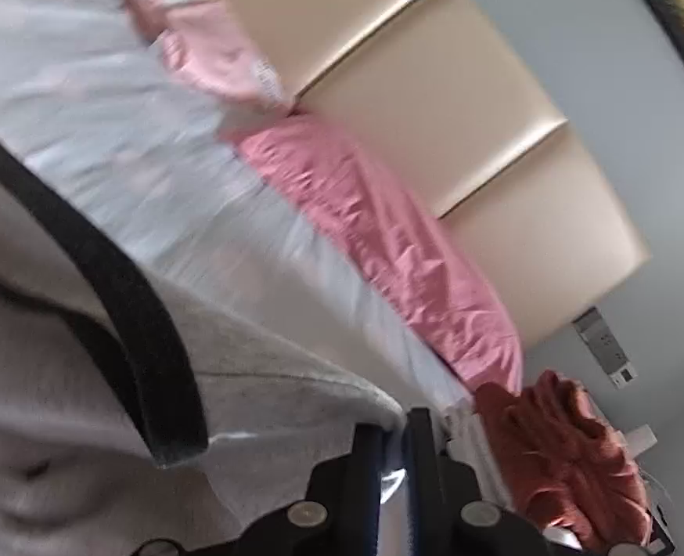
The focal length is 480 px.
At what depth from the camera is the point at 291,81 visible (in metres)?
1.124

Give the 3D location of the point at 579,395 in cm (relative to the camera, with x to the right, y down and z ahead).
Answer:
(28.0, 13.9, 50.9)

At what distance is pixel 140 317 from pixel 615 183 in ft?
4.480

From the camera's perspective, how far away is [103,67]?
1.786ft

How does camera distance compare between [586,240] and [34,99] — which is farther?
[586,240]

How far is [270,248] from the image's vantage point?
0.614 metres

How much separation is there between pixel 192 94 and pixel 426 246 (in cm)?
49.6

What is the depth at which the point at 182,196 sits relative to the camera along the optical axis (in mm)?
515

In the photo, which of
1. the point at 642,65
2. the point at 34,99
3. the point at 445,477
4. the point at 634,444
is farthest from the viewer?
the point at 634,444

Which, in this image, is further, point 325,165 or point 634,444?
point 634,444

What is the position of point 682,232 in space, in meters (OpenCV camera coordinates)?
(1.024, -0.149, 1.190)

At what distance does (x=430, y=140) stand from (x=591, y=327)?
0.768 metres

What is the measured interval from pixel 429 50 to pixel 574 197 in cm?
52.0

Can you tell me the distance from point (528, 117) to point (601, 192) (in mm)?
277

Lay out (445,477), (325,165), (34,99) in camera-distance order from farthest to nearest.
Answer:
(325,165), (34,99), (445,477)

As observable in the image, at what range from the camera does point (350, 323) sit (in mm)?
656

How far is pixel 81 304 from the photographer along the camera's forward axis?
0.113 meters

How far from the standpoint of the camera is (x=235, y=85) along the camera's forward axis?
0.855 m

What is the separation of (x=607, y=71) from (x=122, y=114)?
1.169m

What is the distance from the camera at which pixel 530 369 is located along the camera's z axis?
140.3 cm

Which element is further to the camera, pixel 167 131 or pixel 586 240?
pixel 586 240

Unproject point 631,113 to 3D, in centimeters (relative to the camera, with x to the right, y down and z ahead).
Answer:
(78.3, -46.3, 109.2)

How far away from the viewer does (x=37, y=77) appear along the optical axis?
0.410 metres
